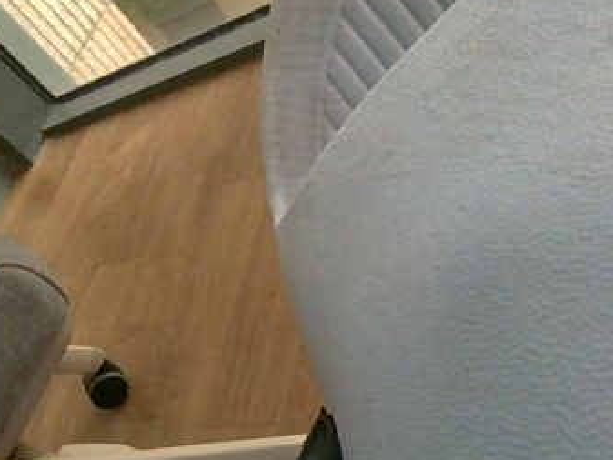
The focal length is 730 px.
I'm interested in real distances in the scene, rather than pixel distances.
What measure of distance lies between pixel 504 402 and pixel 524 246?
0.045 ft

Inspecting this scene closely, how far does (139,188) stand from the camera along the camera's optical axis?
1231 millimetres

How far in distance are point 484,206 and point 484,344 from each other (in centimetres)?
1.2

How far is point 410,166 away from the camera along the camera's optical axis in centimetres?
7.3

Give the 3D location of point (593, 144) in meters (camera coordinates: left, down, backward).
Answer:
(-0.025, -0.007, -0.064)

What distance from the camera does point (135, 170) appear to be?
1.270 metres

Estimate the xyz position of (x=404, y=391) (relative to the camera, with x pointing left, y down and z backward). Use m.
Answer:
(-0.009, 0.016, -0.069)

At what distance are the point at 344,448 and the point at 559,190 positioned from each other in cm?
3.3

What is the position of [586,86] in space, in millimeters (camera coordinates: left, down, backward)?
(-25, -13, -66)

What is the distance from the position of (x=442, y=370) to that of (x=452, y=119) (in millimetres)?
24

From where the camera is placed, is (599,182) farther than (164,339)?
No

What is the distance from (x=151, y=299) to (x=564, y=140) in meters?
1.021

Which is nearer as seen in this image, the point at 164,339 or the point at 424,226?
the point at 424,226

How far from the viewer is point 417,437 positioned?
0.068m

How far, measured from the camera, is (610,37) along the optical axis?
0.219 feet

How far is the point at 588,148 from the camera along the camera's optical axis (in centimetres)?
6.4

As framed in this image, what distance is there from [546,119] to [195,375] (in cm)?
88.5

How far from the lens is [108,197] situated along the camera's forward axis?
4.145 feet

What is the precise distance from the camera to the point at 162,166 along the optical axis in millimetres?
1234

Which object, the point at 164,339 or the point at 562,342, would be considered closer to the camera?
the point at 562,342

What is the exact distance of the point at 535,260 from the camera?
63 millimetres
